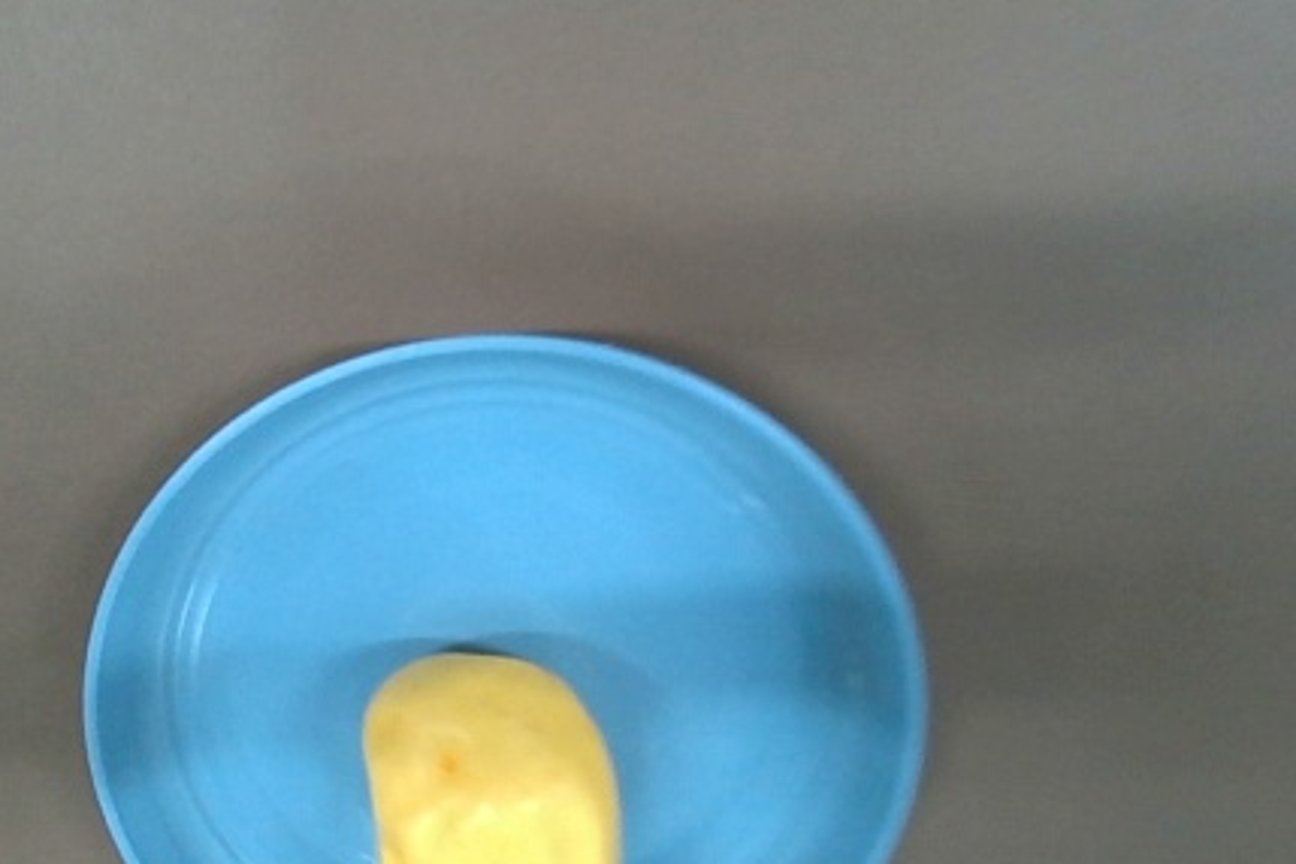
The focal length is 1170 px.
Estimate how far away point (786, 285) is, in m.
0.264
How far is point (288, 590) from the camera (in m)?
0.286
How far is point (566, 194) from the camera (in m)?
0.258
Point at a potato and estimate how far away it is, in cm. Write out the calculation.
Location: (490, 829)
Opposite edges: (379, 846), (619, 817)
Apparent span = √((619 − 379)² + (846 − 817)²) = 242 px
Physical span ≈ 5.5 cm
Depth = focal length × physical span / apparent span = 1170 × 5.5 / 242 = 26.6 cm
